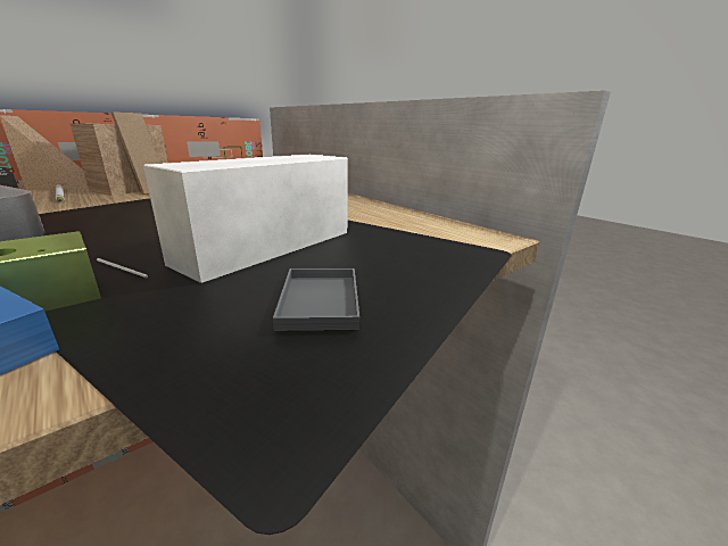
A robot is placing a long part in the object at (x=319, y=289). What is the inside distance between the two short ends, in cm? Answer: 7.9 centimetres.
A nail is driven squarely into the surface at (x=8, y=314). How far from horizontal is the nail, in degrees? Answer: 88°.
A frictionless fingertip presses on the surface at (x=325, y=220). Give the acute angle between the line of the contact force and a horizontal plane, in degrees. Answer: 0°.
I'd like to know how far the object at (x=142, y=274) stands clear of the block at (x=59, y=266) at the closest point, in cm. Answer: 1.8 centimetres.
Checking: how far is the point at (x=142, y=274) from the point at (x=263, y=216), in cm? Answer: 11.1 centimetres.
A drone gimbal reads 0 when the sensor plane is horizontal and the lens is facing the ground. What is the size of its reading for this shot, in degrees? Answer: 67°.
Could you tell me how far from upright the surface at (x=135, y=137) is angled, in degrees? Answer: 15°.
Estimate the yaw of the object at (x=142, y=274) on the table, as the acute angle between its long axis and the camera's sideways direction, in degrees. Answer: 28°.
